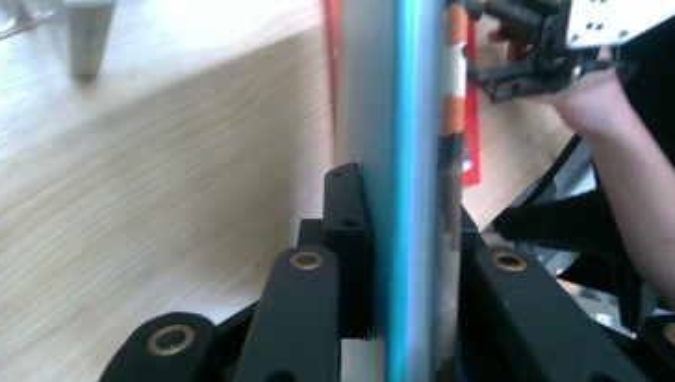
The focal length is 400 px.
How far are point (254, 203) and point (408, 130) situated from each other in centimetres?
26.1

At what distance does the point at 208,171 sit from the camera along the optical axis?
294mm

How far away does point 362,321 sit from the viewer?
84mm

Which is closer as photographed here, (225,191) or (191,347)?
(191,347)

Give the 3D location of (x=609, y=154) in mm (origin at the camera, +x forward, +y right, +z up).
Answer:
(382, 261, 35)

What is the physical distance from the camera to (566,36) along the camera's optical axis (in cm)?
31.4

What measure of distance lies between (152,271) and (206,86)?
136mm

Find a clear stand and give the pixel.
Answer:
(88,17)

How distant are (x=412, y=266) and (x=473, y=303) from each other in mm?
17

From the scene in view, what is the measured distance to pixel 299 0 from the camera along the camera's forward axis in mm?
323

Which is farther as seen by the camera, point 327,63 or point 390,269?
point 327,63

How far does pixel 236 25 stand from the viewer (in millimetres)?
297

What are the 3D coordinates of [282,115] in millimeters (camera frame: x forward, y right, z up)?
(322, -44, 60)

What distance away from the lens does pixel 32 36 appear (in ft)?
0.772

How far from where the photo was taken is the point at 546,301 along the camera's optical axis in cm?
6.3

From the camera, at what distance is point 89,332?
26.0cm

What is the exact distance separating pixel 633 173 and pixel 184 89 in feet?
1.329

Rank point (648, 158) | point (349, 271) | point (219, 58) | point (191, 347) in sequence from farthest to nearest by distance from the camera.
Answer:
point (648, 158)
point (219, 58)
point (349, 271)
point (191, 347)
